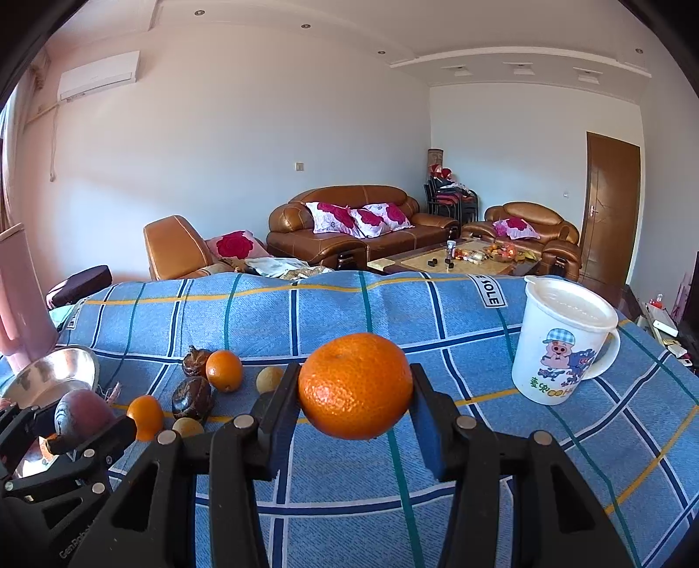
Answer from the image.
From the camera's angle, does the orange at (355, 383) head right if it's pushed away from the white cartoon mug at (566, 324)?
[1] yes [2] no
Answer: [2] no
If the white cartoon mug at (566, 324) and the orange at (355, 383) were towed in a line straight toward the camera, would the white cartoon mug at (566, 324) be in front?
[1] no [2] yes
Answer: [1] no
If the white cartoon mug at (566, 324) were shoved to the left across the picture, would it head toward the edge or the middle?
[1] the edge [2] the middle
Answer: [2] the middle
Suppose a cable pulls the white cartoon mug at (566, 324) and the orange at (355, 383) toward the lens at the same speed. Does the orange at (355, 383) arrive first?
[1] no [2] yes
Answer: [2] yes
